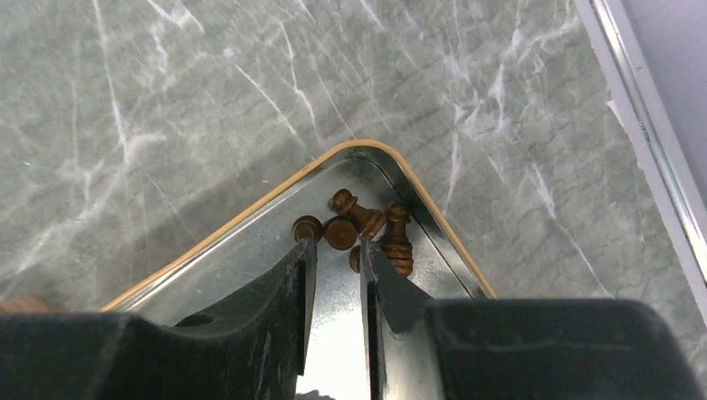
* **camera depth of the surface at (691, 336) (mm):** 218
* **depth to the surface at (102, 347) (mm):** 34
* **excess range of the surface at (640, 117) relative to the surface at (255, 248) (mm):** 34
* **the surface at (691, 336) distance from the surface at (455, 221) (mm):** 150
